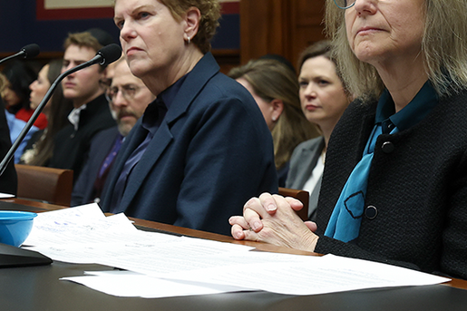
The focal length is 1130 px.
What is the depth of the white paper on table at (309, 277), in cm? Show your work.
Edge pixels: (170, 275), (448, 279)
Real span ~ 34.9 cm
Apparent span = sqrt((448 - 170)**2 + (279 - 275)**2) = 278 px
Depth = focal length * real span / apparent span = 1130 * 34.9 / 278 = 141.9 cm
